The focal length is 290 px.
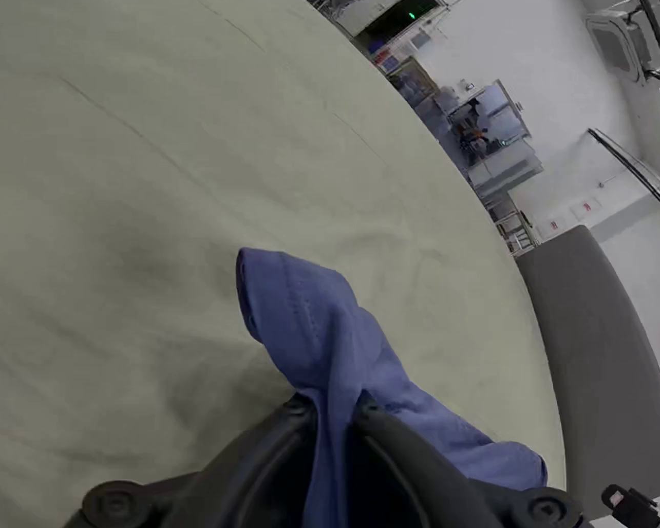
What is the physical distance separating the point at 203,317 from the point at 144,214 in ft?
0.212

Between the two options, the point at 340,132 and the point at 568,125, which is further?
the point at 568,125

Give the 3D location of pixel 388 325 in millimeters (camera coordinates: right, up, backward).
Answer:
(50, -54, -245)

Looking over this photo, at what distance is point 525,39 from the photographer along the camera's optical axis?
171.20 inches

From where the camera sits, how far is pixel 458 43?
4.932 m

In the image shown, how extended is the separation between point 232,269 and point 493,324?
0.528 m

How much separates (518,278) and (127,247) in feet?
5.088

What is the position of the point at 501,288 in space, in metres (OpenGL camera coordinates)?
(0.488, -0.069, -0.738)

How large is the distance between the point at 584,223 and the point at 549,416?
840.2 cm

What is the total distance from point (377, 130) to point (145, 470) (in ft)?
1.836

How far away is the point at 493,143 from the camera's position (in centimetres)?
685.8

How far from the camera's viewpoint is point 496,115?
6225mm

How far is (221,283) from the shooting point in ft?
0.506

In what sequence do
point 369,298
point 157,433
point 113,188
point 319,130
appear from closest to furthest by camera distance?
point 157,433 → point 113,188 → point 369,298 → point 319,130

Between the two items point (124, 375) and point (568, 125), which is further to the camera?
point (568, 125)

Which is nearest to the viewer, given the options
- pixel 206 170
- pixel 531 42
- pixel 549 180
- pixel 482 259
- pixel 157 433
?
pixel 157 433

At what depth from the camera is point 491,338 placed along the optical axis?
0.465 metres

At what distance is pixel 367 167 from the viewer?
1.240 feet

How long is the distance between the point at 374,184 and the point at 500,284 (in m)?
0.599

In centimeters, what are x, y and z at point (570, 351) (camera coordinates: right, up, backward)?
(108.1, -39.0, -98.0)

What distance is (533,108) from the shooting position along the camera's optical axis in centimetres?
543.7

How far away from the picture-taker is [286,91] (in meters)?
0.316

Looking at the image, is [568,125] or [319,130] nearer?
[319,130]
